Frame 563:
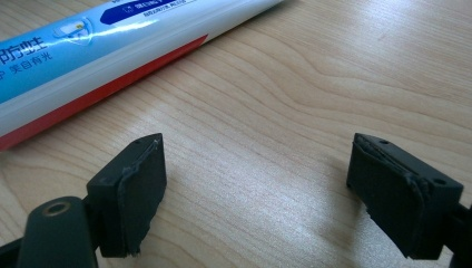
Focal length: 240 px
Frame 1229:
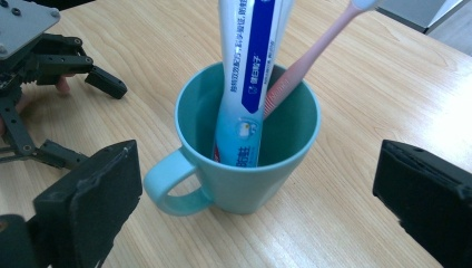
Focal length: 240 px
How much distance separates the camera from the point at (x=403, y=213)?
roughly 3.1 inches
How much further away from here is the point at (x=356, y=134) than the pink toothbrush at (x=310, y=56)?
roughly 4.4 inches
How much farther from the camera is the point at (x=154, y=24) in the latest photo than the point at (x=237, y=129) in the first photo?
9.9 inches
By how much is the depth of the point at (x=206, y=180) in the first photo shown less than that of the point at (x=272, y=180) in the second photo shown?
1.2 inches
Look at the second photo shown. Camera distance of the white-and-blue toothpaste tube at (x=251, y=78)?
roughly 5.3 inches
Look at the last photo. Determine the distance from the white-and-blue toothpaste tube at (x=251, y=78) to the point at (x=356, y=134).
roughly 6.8 inches
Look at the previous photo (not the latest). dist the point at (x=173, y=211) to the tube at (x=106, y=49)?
roughly 3.0 inches
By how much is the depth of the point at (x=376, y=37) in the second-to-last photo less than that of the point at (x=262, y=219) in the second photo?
2.3 inches
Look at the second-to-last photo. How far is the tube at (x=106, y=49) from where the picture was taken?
roughly 4.2 inches
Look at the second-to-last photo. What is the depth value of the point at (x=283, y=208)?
roughly 3.9 inches
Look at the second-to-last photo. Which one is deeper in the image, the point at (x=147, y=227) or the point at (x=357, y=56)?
the point at (x=357, y=56)
